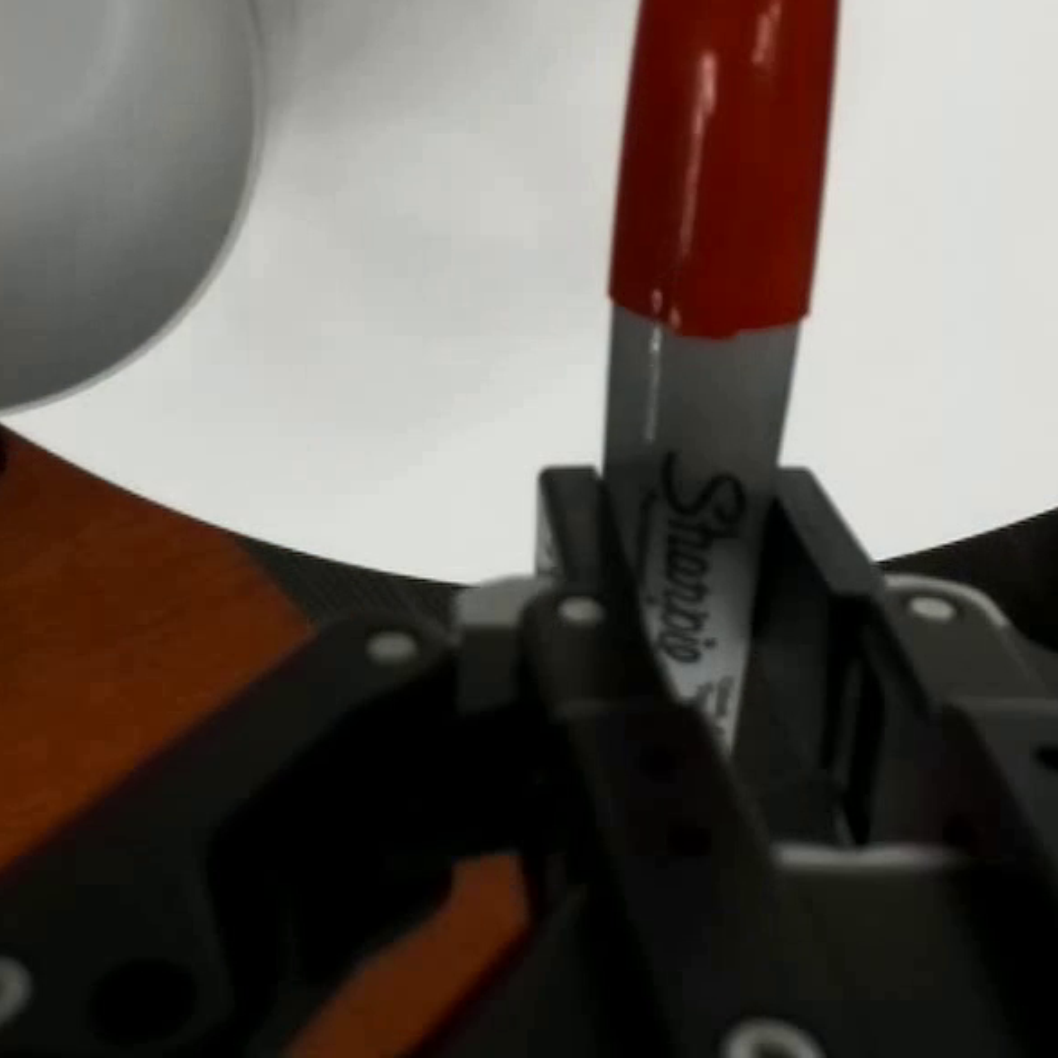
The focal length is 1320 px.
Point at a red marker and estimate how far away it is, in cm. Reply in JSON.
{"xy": [739, 4], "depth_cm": 13.4}
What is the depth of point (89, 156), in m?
0.34
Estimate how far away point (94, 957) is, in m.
0.08
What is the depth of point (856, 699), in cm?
13.0
